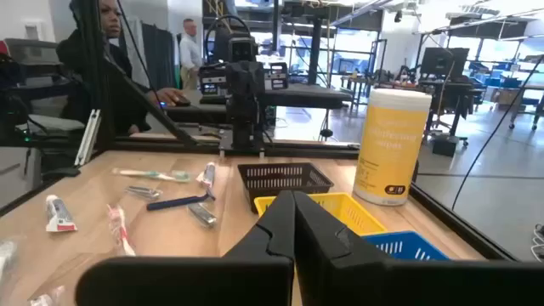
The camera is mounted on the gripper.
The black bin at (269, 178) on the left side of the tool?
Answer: yes
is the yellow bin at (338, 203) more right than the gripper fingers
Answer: yes
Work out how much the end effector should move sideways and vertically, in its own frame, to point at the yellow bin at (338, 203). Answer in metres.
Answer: right by 0.101 m, then down by 0.177 m
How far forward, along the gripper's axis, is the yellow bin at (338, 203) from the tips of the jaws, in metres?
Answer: approximately 0.299 m
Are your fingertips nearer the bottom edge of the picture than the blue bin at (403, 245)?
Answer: no
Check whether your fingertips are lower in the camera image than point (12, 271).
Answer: no
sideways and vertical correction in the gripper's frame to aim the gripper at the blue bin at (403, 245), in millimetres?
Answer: right by 157 mm, then down by 171 mm
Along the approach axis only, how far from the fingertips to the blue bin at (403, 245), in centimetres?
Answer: approximately 18.7 cm
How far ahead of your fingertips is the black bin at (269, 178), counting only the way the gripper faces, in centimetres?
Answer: approximately 39.8 cm
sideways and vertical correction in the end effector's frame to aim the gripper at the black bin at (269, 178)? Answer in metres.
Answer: left by 0.013 m, then down by 0.180 m
